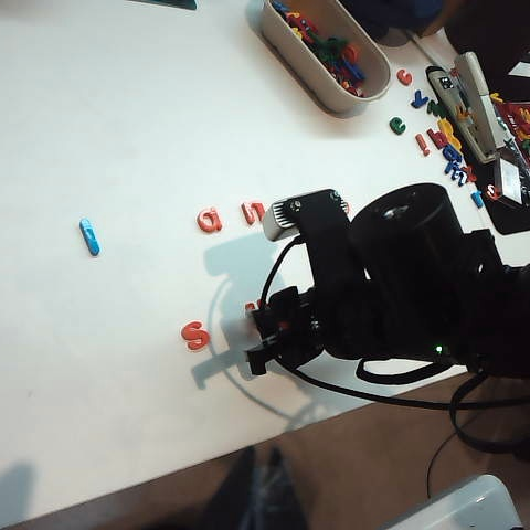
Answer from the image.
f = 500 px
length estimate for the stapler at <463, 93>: 0.139 metres
